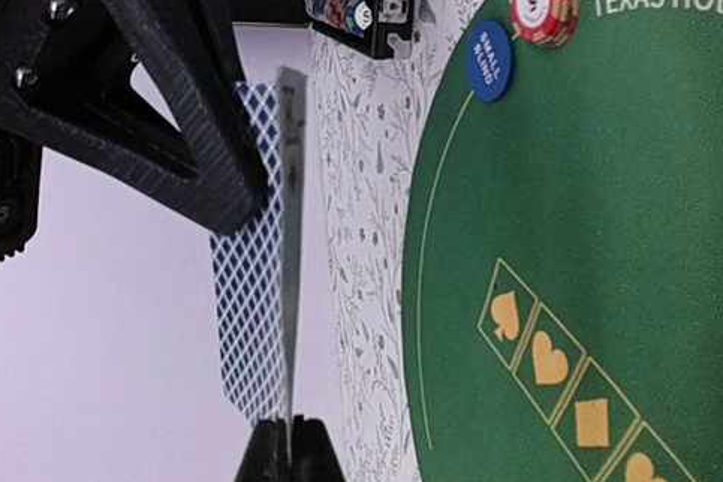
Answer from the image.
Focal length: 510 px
Which way should you move, and how far in each direction, so you point directly at the blue button at x=490, y=41 (mm)? Just the number. Positive means right and down. (117, -42)
How far should the end effector advance along its axis to be level with the blue button at x=490, y=41 (mm)? Just the number. 221
